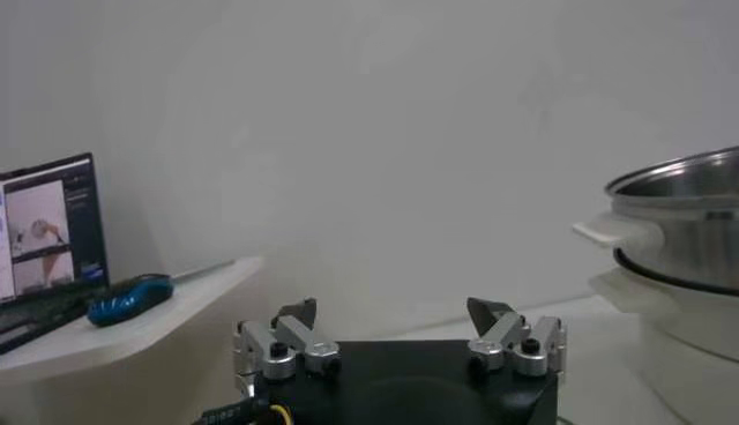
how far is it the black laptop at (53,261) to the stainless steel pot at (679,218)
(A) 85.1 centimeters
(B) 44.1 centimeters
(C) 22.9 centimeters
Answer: (A) 85.1 centimeters
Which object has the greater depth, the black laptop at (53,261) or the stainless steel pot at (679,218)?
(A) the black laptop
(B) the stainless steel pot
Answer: (A) the black laptop
